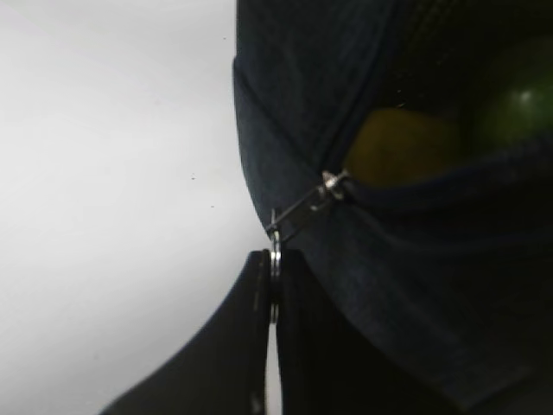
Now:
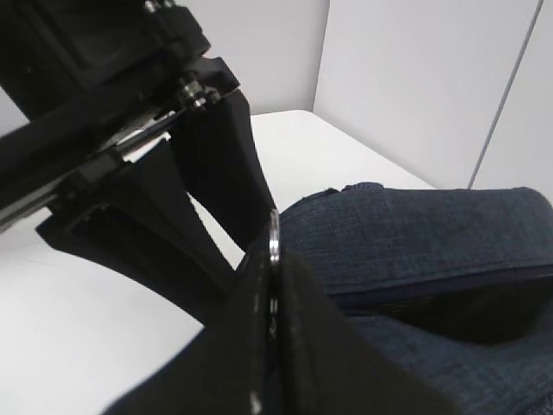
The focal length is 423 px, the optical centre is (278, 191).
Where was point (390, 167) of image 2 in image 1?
out of view
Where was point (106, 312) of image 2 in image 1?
[95, 52]
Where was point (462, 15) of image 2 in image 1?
out of view
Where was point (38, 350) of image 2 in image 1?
[5, 96]
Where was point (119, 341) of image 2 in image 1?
[113, 84]
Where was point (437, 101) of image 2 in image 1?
out of view
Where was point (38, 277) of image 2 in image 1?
[5, 15]
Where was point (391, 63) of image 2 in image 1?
out of view
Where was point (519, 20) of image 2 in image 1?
out of view
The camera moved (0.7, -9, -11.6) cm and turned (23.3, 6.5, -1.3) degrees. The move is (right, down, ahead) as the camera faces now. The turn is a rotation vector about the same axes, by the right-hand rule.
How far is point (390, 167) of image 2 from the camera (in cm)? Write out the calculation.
In image 1: out of view, so can't triangulate
Depth ≈ 72.5 cm
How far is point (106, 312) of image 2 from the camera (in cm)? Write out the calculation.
In image 1: (95, 52)
Lens distortion: small
Without the rotation = (95, 52) rotated by (-23.3, -6.5, 1.3) degrees = (47, 222)
Parallax in y = 222 − 312 = -90 px
Pixels from centre = 222 − 191 = 31 px
Depth = (focal length × move down − pixels from centre × move ahead) ÷ parallax = (423 × (-9) − 31 × (-11.6)) ÷ (-90) = (-3807 − (-359.6)) ÷ (-90) = -3447.4 ÷ (-90) = 38.3 cm
